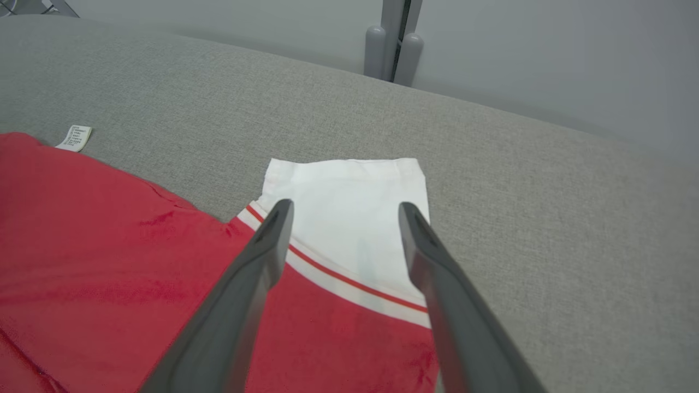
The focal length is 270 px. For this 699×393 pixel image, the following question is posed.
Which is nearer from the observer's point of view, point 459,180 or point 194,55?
point 459,180

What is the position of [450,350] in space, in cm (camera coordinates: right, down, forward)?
(2.4, 3.7, 6.1)

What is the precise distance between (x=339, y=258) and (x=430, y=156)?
121 millimetres

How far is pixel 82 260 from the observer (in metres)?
0.193

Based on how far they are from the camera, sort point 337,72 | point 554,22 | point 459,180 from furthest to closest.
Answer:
point 554,22 → point 337,72 → point 459,180

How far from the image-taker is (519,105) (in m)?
0.520

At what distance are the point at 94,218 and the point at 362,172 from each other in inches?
8.66

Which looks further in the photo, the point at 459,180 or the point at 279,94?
the point at 279,94

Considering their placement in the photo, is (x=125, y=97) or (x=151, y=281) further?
(x=125, y=97)

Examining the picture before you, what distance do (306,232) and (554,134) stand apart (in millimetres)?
266

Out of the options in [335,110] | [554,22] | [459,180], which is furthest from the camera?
[554,22]

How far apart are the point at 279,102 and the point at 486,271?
0.779 ft

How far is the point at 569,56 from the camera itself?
0.408m

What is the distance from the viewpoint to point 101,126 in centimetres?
24.6

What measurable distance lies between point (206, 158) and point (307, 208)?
104mm

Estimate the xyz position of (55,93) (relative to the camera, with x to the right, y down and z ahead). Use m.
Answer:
(-0.311, -0.107, 0.268)

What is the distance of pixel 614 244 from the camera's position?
0.207m

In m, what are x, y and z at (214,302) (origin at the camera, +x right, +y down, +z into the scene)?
(-0.033, 0.027, 0.065)

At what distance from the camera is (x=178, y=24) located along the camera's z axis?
2.115 feet

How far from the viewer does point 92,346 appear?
0.171 meters

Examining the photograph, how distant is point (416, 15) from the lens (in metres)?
0.444

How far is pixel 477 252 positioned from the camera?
7.90 inches

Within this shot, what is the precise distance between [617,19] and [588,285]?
0.390 meters
